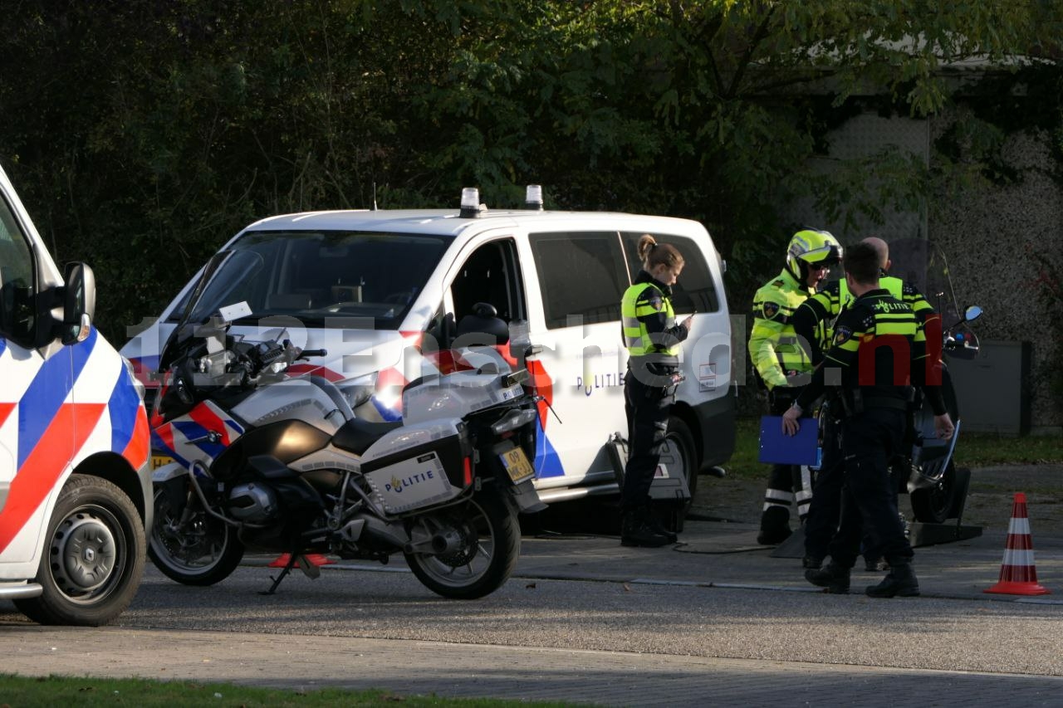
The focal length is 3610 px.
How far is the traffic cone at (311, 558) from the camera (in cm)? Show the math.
Endpoints: (267, 564), (333, 562)
Physical size: about 34.8 cm
Size in pixels = sqrt((333 - 267)^2 + (564 - 562)^2) = 66 px
Distance = focal length * physical size / size in pixels = 3610 * 34.8 / 66 = 1903.5 cm
